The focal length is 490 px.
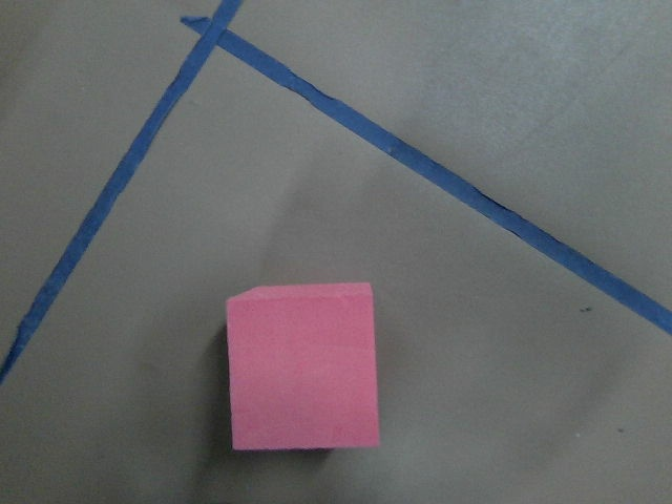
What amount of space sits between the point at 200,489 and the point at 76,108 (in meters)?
0.21

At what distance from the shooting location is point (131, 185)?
0.26m

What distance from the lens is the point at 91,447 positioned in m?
0.26

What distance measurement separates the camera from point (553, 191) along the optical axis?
247 millimetres

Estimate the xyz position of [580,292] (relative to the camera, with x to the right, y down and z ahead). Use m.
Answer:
(0.124, 0.021, 0.248)

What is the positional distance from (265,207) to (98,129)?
3.91 inches

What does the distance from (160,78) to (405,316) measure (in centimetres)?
18.1

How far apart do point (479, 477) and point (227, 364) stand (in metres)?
0.14

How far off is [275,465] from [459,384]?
10.6cm

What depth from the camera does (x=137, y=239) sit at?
0.851 ft

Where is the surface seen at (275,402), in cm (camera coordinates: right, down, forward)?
(-2.4, 6.0, 19.0)

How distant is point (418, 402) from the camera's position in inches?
9.96

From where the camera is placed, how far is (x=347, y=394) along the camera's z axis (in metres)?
0.19

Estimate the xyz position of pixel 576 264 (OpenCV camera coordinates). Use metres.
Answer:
(0.122, 0.007, 0.247)

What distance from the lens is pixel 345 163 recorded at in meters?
0.25

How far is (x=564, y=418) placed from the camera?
249mm

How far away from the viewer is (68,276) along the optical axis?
0.858 ft

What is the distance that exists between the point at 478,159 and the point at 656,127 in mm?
90
